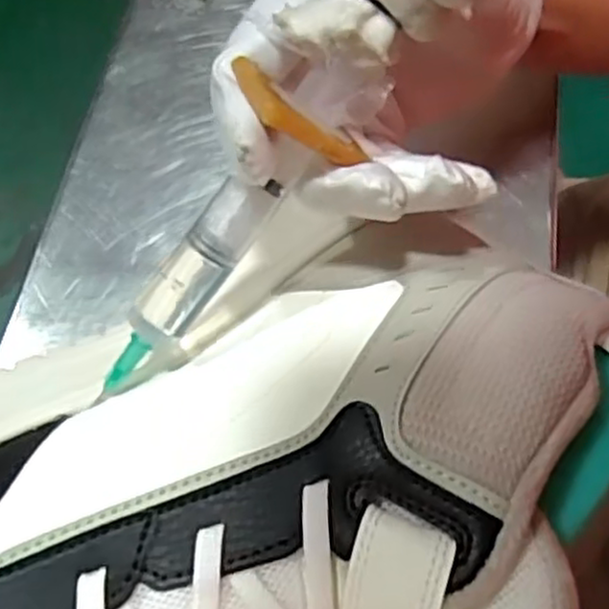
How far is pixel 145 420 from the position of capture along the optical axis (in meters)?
0.207

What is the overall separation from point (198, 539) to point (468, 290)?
0.323 feet

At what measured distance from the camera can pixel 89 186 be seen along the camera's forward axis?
0.345 meters

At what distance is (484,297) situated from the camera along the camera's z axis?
0.693ft

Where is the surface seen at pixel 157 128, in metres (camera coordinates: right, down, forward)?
(-0.073, -0.090, 0.355)

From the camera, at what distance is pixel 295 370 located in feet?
0.669

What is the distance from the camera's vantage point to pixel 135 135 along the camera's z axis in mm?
354

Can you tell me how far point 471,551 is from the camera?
17.2cm

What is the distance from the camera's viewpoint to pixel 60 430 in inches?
8.22

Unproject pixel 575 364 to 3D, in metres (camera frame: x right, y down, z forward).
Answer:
(0.072, 0.015, 0.195)

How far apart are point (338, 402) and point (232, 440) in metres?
0.028

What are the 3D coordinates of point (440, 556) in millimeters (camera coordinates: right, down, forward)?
(31, 54, 173)

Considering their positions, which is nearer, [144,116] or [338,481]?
[338,481]

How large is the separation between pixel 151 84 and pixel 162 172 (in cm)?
5.1

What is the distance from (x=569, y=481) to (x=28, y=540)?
13.1 cm

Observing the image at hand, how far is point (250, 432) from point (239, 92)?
87 mm

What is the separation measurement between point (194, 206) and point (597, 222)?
0.325 m

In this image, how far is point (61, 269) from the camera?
333 millimetres

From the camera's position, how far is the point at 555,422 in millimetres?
184

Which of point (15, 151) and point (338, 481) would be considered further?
point (15, 151)
